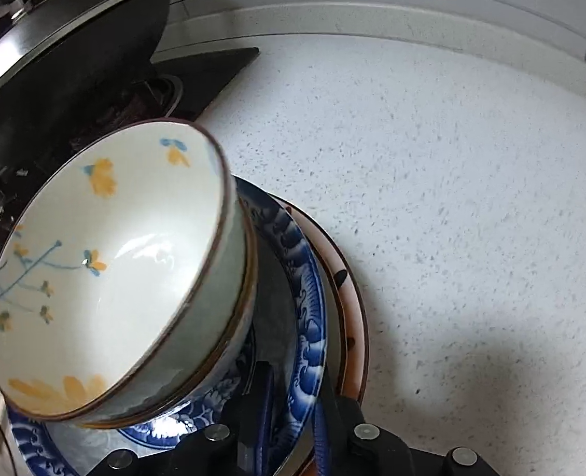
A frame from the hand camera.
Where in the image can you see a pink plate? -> (351, 318)
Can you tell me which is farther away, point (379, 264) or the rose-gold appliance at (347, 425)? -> Rose-gold appliance not visible.
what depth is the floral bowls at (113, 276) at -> Around 149 millimetres.
